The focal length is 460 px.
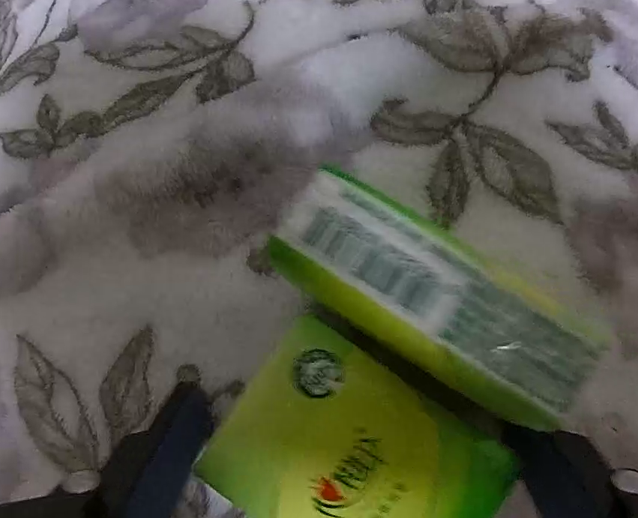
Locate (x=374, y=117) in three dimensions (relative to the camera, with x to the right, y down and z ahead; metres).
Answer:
(0.017, -0.044, 0.138)

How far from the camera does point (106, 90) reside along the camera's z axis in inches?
5.90

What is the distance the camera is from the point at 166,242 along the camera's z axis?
13.2cm

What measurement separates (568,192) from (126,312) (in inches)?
5.50

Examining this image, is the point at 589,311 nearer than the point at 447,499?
No

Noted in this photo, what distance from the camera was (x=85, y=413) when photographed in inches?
4.77

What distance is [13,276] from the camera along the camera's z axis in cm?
13.1

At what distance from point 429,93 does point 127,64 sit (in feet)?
0.36

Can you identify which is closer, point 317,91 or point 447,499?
point 447,499

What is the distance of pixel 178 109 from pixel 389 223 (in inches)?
3.86

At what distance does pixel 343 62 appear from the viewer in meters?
0.13

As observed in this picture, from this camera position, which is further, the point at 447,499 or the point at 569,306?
the point at 569,306

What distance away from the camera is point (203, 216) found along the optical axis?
0.13 meters

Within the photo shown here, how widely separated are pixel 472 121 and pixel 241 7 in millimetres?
96

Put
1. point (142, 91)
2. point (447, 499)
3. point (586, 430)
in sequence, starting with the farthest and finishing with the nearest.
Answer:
point (142, 91) → point (586, 430) → point (447, 499)

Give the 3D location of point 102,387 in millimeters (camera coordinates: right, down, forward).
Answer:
(-65, 38, 123)

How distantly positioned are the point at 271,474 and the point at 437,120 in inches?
4.39

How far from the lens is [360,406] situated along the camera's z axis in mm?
96

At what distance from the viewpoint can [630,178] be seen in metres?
0.13

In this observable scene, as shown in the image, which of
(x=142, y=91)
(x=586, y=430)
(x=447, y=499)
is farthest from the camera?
(x=142, y=91)

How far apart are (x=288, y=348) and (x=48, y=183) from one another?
0.356ft

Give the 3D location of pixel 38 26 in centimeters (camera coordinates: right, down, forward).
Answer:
(-13.2, -10.8, 16.6)

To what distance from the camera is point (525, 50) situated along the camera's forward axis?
0.14 m
